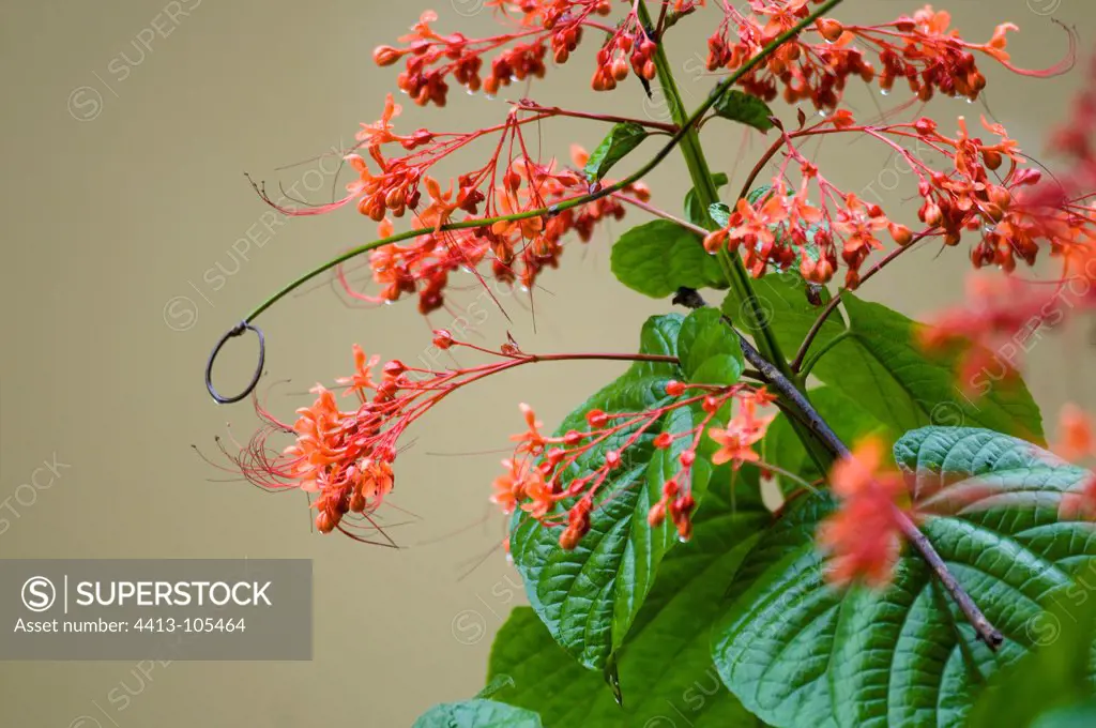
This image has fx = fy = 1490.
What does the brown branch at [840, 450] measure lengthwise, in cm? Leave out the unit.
16.1
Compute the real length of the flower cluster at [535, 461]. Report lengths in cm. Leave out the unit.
17.9
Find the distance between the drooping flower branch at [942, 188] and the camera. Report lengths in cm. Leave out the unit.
47.8
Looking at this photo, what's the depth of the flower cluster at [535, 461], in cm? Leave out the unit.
53.5
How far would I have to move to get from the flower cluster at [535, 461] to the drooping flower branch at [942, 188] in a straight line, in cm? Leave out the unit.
17.0
